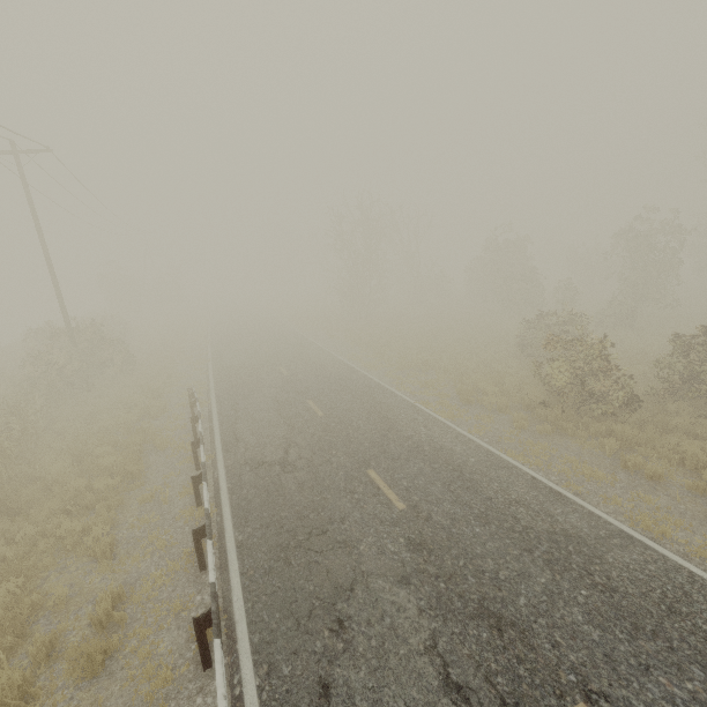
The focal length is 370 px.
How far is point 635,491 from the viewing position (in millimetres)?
8520

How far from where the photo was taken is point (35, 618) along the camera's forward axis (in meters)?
6.46

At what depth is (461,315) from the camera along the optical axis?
3203cm

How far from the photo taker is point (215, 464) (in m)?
10.9

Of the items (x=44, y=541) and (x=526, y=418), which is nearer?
(x=44, y=541)

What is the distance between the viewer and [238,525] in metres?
8.19

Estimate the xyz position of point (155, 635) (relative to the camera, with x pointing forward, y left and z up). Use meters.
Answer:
(5.98, 3.24, -4.62)

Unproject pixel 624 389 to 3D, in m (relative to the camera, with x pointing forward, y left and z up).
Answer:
(11.71, -8.44, -1.14)

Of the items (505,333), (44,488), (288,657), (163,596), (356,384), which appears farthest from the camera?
(505,333)

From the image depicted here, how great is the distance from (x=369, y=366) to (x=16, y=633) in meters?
15.8

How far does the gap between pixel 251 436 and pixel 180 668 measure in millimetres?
7220

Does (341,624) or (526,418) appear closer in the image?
(341,624)

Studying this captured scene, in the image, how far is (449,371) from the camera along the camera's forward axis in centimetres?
1802

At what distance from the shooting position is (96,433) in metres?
14.1

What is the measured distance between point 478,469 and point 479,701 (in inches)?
213

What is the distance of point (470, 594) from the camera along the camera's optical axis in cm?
605

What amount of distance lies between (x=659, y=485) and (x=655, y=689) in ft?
18.2

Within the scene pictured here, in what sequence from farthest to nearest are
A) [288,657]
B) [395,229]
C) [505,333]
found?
1. [395,229]
2. [505,333]
3. [288,657]

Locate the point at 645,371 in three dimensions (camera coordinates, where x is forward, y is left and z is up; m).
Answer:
(15.78, -12.23, -0.76)

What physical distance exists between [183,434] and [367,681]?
1044 centimetres

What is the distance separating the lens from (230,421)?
13.8 meters

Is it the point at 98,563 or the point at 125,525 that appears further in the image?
the point at 125,525
